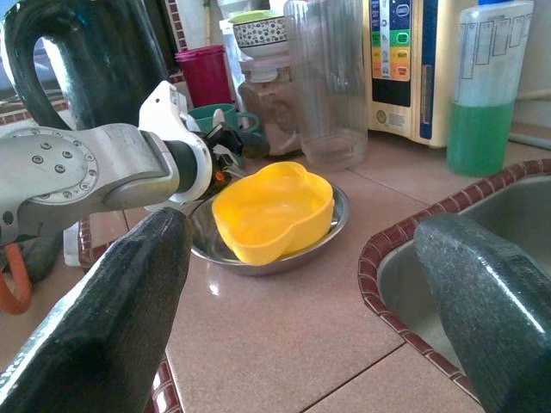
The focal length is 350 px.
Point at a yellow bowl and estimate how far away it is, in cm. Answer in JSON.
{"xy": [274, 212], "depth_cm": 34.2}
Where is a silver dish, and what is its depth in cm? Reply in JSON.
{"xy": [209, 247], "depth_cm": 34.1}
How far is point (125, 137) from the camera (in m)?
0.254
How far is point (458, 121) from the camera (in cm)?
38.2
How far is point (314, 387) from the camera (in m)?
0.212
